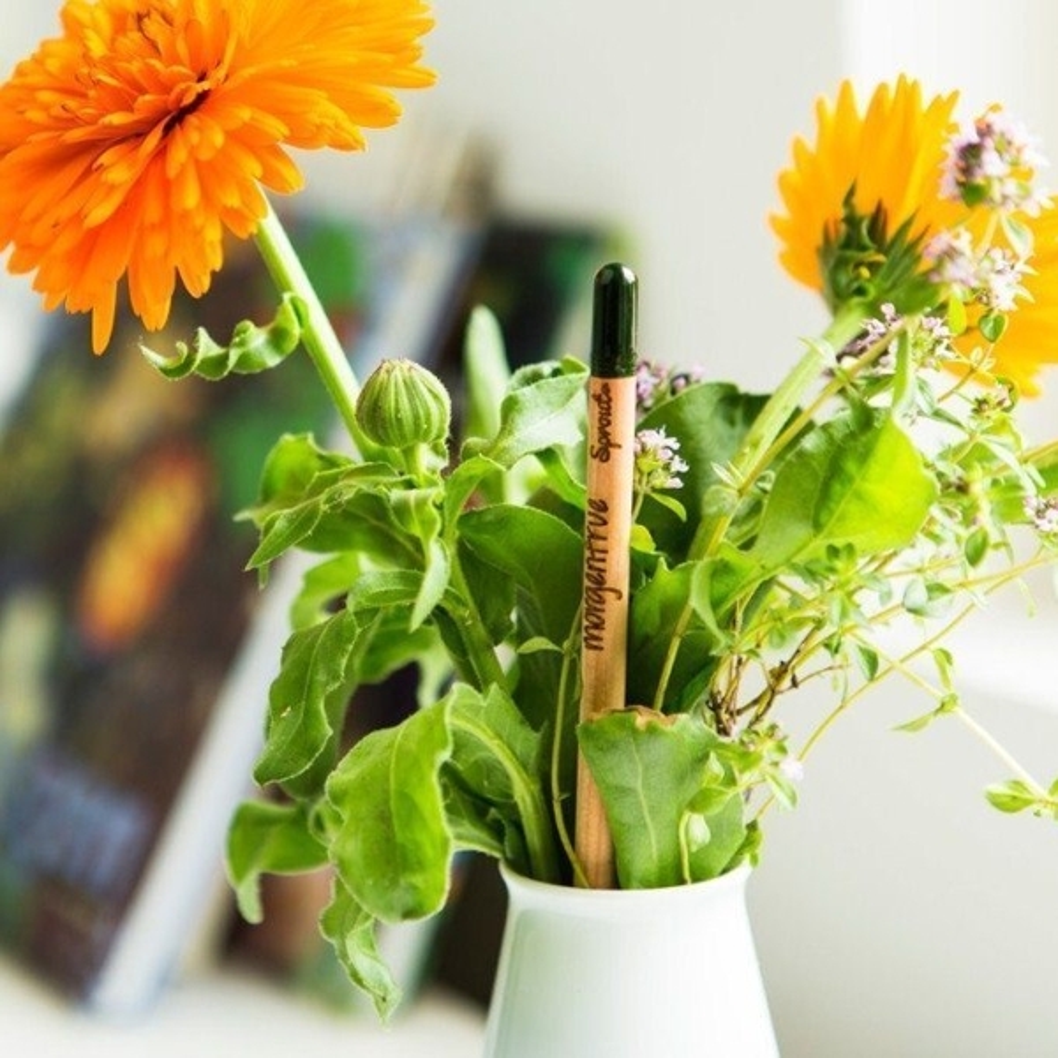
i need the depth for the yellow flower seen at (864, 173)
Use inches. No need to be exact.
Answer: 21 inches
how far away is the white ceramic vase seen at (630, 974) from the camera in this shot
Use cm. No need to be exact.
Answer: 54 centimetres
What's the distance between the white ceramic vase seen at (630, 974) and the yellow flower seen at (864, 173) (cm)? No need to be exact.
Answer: 16 centimetres
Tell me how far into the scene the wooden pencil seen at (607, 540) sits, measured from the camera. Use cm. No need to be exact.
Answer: 53 centimetres
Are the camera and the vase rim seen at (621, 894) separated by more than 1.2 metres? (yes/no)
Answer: no
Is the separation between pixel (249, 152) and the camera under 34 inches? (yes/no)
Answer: yes
